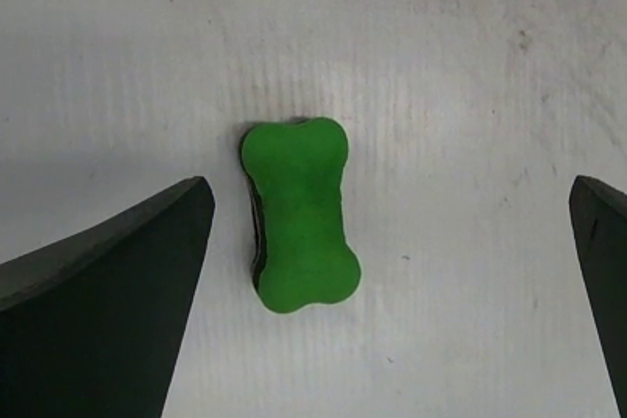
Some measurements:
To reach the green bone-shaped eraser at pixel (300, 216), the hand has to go left.
